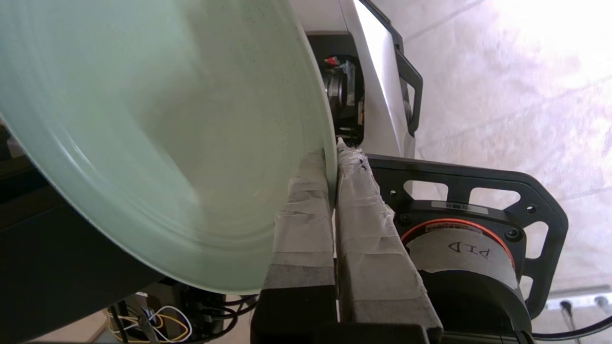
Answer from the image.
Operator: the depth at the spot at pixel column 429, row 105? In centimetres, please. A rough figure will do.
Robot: The depth is 103 centimetres.
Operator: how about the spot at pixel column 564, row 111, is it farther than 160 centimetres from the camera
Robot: Nope.
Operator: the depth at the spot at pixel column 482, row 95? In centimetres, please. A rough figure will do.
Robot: 97 centimetres.
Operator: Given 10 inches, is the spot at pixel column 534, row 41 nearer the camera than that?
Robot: Nope.
